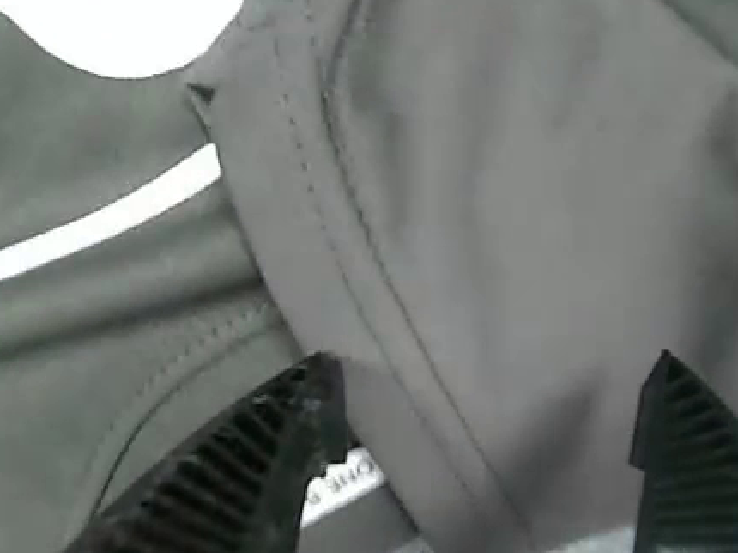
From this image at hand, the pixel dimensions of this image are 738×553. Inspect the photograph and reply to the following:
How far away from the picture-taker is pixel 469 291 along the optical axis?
13.1 centimetres

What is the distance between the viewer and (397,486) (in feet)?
0.449

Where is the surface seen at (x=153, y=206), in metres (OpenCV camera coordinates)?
(-0.033, -0.011, 0.122)

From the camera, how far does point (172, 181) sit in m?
0.122

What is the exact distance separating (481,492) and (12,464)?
8.0 cm

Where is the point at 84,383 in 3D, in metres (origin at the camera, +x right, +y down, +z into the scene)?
(-0.047, 0.018, 0.132)

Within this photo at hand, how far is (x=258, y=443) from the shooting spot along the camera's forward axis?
11.0cm

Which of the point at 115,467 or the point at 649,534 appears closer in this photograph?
the point at 649,534

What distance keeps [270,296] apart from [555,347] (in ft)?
0.164

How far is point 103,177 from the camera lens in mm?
121

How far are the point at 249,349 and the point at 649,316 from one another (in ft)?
0.228

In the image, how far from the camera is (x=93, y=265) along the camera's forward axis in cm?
12.3

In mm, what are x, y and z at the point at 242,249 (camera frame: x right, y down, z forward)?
(-20, -4, 126)

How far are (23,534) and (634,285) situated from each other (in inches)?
4.46

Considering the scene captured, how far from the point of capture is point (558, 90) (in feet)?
0.405

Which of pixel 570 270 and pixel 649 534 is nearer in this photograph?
pixel 649 534

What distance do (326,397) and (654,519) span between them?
0.052 meters

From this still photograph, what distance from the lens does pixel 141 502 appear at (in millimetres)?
95

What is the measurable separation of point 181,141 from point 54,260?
27 millimetres

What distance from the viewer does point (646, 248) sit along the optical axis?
13.2 centimetres

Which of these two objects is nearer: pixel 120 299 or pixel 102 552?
pixel 102 552
